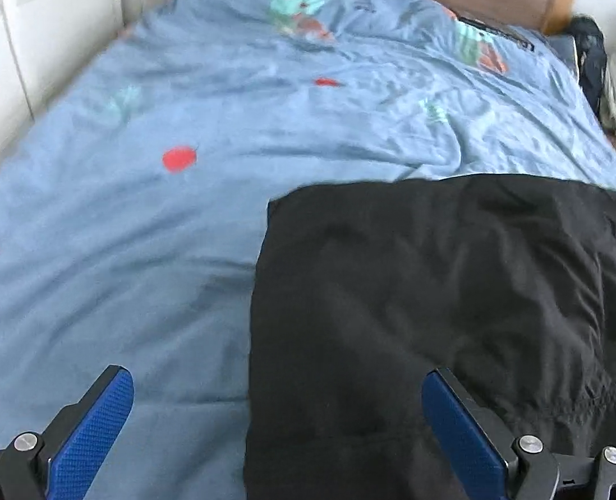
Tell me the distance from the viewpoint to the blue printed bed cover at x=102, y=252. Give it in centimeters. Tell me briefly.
It's about 28.0 cm away.

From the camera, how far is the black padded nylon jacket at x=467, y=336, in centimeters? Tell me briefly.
Close to 15.0 cm.

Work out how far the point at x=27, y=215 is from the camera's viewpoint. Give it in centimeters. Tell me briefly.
29.5 cm.

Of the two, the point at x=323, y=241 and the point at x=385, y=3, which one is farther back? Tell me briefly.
The point at x=385, y=3, I'd say.

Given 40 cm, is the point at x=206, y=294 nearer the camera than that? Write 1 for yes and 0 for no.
1

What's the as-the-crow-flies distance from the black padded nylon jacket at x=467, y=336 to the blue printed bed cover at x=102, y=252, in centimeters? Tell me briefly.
That's roughly 30.0 cm.

